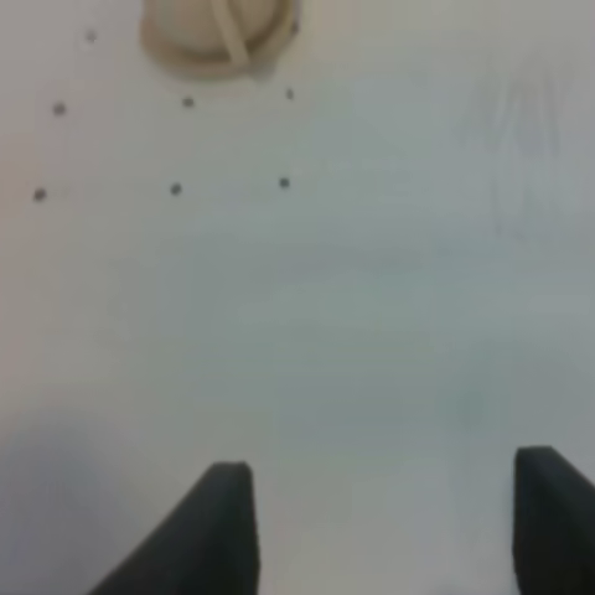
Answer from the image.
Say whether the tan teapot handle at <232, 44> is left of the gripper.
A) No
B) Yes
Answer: B) Yes
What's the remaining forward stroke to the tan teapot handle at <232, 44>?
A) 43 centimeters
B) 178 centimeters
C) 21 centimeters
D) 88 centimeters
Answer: A) 43 centimeters
